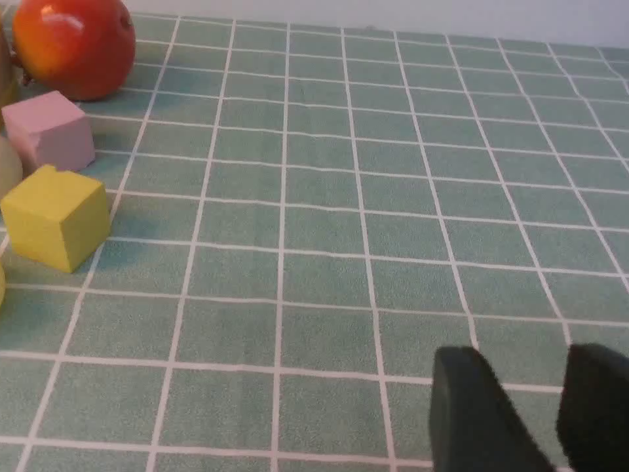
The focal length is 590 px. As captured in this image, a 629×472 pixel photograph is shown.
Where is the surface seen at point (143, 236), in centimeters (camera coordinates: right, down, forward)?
(-9.4, 0.0, 32.2)

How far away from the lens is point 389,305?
1.000 ft

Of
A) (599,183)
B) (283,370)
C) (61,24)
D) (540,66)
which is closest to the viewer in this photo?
(283,370)

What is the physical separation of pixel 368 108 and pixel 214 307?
0.743 ft

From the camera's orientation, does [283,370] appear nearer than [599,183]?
Yes

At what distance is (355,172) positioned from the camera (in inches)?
15.30

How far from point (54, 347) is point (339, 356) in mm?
130

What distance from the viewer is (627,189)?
1.331 ft

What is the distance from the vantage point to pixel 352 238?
34.0cm

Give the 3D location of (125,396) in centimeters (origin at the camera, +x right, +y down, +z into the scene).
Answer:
(-8.0, 6.8, 24.9)

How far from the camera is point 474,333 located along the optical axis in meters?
0.30

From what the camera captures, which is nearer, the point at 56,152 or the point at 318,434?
the point at 318,434

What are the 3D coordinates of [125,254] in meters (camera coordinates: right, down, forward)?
(-0.100, 0.010, 0.311)

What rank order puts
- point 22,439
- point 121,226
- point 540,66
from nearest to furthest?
point 22,439 < point 121,226 < point 540,66

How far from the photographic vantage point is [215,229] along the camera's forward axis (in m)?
0.33

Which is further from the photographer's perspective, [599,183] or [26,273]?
[599,183]

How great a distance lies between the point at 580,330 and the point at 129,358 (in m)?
0.22

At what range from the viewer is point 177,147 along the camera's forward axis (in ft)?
1.27

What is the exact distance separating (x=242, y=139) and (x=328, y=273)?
0.440ft

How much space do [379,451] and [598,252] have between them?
193 millimetres

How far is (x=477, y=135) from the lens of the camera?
439 millimetres

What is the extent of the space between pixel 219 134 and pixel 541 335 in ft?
0.78

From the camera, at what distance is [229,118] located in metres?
0.42
